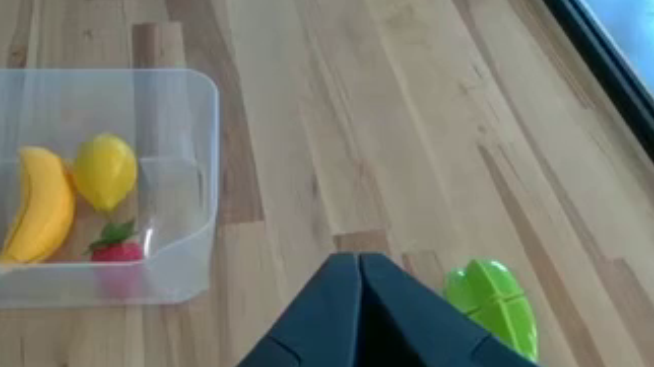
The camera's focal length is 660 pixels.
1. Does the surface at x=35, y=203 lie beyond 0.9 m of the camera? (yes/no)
no
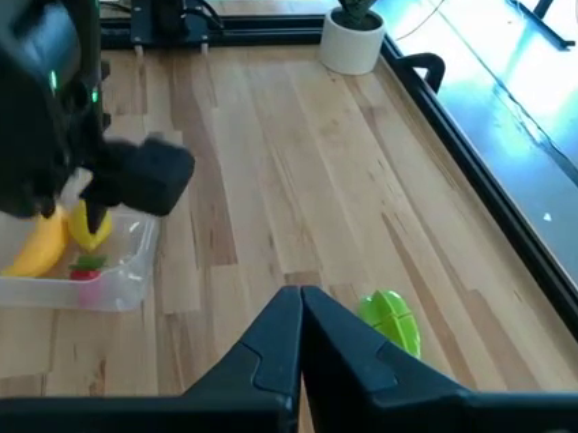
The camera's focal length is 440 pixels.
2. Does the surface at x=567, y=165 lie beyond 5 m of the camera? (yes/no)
no
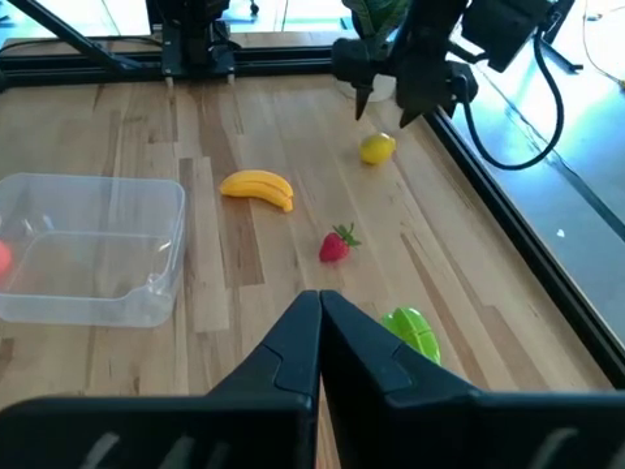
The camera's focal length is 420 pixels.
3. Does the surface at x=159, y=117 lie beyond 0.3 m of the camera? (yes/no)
yes
